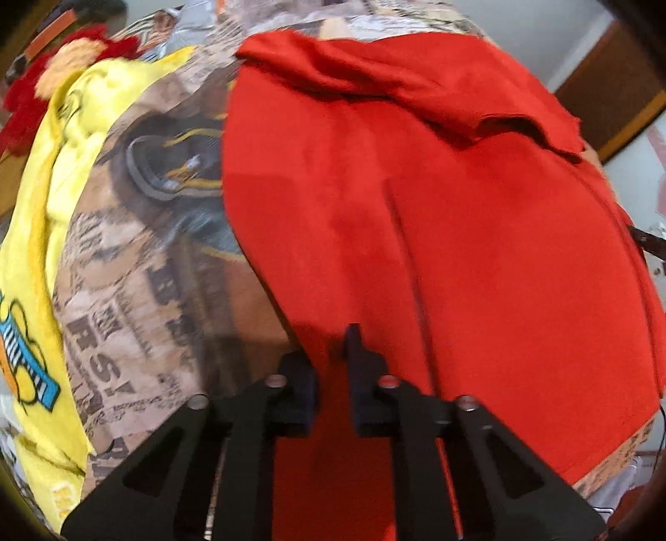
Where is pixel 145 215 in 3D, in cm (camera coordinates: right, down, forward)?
(-10.9, -3.0, 11.6)

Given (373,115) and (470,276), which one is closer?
(470,276)

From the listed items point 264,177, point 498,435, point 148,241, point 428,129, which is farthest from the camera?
point 428,129

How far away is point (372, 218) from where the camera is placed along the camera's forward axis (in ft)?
0.462

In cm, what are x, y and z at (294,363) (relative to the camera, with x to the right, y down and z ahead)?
(-1.5, 3.6, 9.1)

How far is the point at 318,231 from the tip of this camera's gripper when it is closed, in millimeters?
55

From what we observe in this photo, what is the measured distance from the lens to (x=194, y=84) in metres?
0.199

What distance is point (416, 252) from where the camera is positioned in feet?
0.430

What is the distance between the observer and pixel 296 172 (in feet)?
0.482

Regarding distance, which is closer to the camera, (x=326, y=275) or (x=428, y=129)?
(x=326, y=275)

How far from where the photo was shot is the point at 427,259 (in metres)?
0.129

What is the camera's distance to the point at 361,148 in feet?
0.548

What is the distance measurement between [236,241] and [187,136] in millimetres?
101

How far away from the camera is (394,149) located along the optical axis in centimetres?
16.7

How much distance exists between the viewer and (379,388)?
0.074 metres

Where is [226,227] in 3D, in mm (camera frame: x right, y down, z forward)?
(-57, -22, 126)

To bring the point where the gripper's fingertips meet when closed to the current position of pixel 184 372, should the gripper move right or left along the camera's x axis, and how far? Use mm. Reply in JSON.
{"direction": "left", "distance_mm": 75}

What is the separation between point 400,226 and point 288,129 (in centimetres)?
10.7

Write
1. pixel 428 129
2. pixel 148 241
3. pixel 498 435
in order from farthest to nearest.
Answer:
1. pixel 428 129
2. pixel 148 241
3. pixel 498 435

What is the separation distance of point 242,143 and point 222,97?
9.3 centimetres

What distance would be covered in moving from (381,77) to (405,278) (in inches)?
7.15

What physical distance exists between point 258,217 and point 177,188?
0.057 meters

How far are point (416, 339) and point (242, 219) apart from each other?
10.8 cm

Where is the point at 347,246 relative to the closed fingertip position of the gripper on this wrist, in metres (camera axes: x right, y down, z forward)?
(0.008, -0.047, 0.007)

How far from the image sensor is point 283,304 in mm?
114

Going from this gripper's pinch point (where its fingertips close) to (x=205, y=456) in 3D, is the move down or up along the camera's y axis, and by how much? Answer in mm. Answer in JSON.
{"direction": "down", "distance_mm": 18}

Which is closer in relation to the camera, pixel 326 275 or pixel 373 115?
pixel 326 275
